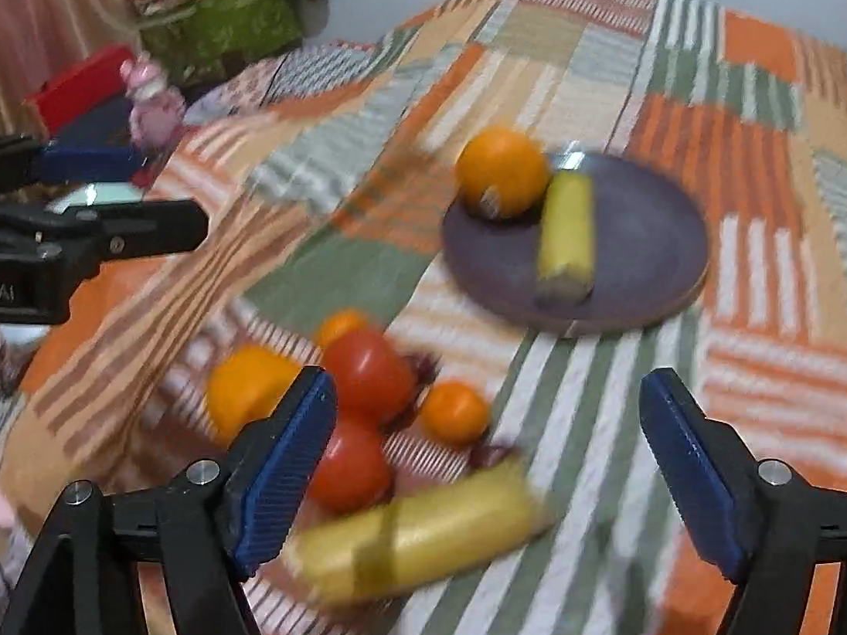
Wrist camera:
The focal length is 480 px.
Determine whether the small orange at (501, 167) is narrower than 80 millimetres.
yep
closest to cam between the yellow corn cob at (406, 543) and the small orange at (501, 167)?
the yellow corn cob
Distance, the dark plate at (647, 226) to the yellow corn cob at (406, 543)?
268 millimetres
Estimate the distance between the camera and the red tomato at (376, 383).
215 millimetres
